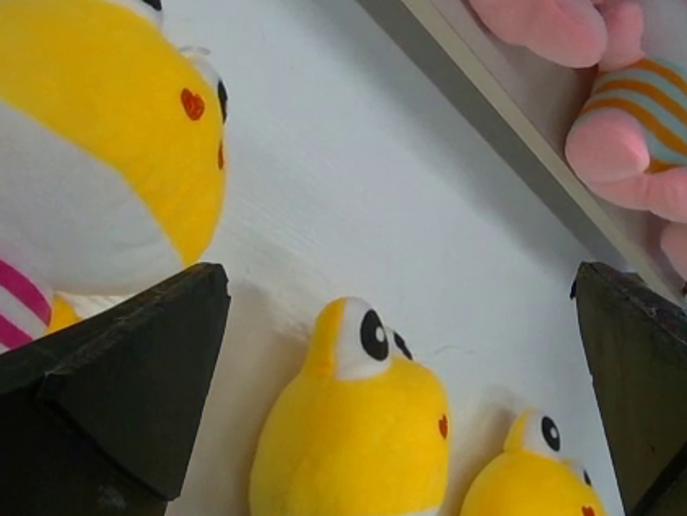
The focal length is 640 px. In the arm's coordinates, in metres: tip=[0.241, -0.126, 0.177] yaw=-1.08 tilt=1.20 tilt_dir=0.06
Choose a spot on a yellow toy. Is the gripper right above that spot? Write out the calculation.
Yellow toy: pixel (347, 484)
Spot straight below the gripper: (115, 282)
Offset right in the image ≈ 0.065 m
Offset up in the image ≈ -0.080 m
Image right, in the arm's axes = (cos(yaw), sin(yaw)) = (cos(-1.08), sin(-1.08)) = (0.471, -0.882)
Image up, in the arm's axes = (-sin(yaw), cos(yaw)) = (0.882, 0.471)
Move = offset right × image right + offset up × image up = 0.065 × (0.471, -0.882) + (-0.080) × (0.882, 0.471) = (-0.040, -0.095) m
Target = tip + move = (0.241, -0.126) + (-0.040, -0.095) = (0.201, -0.221) m
Length of the move = √((-0.040)² + (-0.095)²) = 0.103 m
Lined up (within 0.02 m)? 0.103 ≥ 0.02, so no
